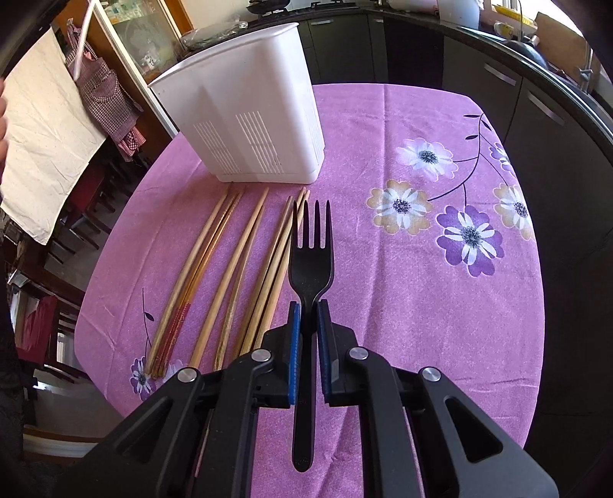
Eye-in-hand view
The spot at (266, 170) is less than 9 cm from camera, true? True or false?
False.
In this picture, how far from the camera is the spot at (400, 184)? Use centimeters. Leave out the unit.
21.5
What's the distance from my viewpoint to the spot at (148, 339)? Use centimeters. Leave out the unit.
19.9
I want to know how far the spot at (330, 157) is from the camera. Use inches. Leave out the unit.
10.0
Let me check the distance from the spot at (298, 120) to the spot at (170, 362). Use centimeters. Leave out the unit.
24.7
